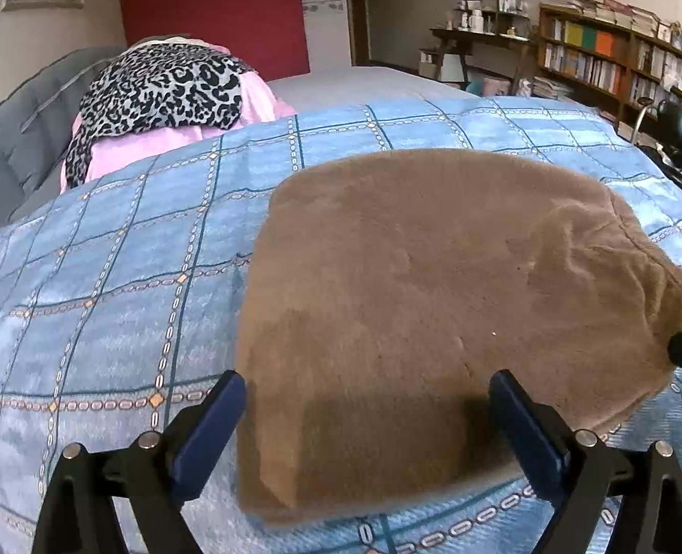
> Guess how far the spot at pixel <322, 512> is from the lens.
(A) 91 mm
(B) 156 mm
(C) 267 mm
A
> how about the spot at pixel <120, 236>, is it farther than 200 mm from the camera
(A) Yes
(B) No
A
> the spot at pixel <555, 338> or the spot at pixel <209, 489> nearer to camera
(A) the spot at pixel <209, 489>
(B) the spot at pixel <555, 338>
B
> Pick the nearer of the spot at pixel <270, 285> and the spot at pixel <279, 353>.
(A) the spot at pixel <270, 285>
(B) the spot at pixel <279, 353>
B
